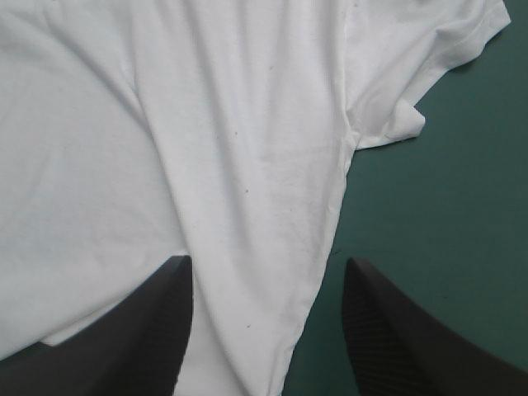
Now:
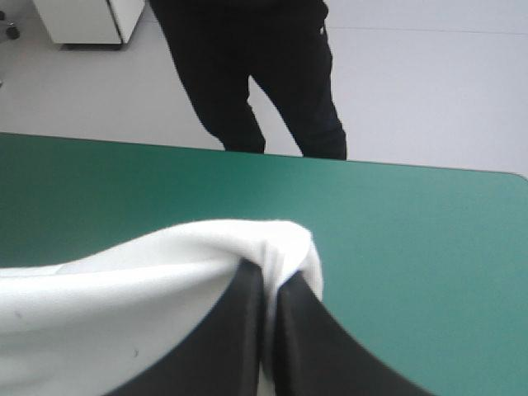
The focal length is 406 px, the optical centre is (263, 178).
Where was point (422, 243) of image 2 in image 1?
out of view
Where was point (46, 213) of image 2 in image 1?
out of view
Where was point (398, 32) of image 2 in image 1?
out of view
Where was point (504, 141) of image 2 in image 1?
out of view
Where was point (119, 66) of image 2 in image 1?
out of view
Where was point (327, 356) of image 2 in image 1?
on the gripper
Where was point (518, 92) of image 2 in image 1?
out of view
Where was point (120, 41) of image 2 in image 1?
out of view
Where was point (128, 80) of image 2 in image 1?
out of view
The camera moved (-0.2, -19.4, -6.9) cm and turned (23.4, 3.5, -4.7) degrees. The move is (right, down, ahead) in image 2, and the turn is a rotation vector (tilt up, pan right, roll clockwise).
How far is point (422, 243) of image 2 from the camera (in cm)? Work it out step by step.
Same point in image 1: out of view, so can't triangulate
Depth by eye ≈ 56.8 cm
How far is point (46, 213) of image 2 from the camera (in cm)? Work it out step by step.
Same point in image 1: out of view, so can't triangulate
Depth by eye ≈ 62.7 cm
